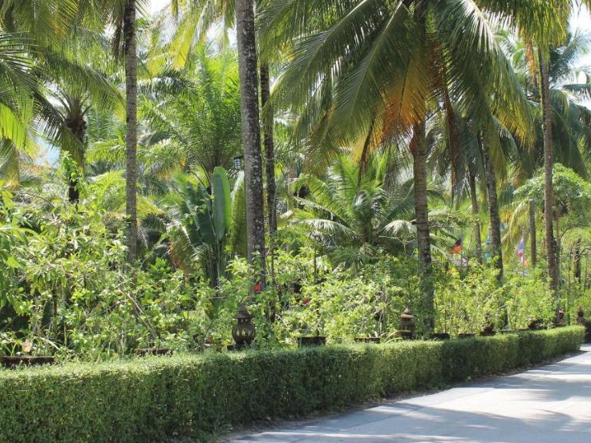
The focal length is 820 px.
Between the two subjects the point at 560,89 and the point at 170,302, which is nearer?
the point at 170,302

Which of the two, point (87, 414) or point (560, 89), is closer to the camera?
point (87, 414)

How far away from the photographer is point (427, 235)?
65.5 ft

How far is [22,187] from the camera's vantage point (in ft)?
87.3

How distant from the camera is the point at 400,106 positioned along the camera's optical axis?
1772cm

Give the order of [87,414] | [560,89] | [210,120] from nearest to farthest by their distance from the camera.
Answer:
1. [87,414]
2. [210,120]
3. [560,89]

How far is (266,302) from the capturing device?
13.5m

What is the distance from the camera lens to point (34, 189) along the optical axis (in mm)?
19297

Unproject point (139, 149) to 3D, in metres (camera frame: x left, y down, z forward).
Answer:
(6.27, -2.89, 32.78)

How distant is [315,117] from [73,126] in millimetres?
10457

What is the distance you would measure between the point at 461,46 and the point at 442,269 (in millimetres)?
6361

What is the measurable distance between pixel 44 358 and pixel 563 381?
1441 cm

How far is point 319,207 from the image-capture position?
2930cm

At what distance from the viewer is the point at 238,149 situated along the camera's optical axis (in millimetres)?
28335

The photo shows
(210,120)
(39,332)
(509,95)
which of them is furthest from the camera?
(210,120)

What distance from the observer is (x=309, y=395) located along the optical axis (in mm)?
12933

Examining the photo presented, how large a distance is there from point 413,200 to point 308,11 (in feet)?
43.6

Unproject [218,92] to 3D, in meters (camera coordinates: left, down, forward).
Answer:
(2.63, -4.39, 27.97)

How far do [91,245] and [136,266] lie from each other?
117cm

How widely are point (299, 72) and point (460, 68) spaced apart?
3.56 metres

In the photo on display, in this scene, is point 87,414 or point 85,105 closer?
point 87,414

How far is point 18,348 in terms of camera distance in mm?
10882

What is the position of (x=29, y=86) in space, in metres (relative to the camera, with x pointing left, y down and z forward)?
(4.92, -2.49, 15.01)
